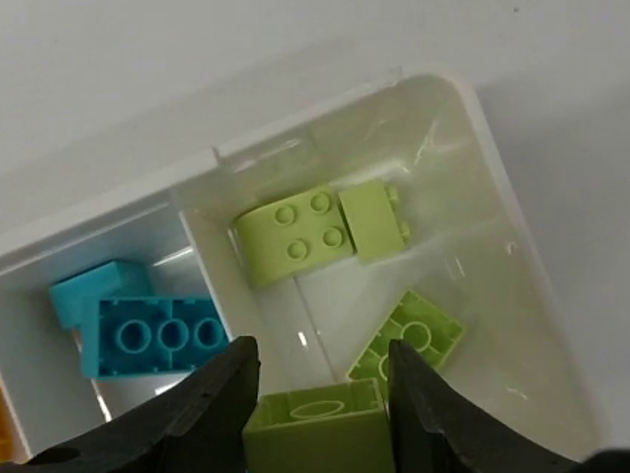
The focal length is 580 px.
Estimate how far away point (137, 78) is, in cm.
27.8
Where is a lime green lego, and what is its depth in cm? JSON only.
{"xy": [293, 235], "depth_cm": 24.9}
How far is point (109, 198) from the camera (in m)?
0.181
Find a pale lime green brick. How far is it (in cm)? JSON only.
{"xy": [379, 235], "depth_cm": 24.1}
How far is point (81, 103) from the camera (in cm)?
27.9
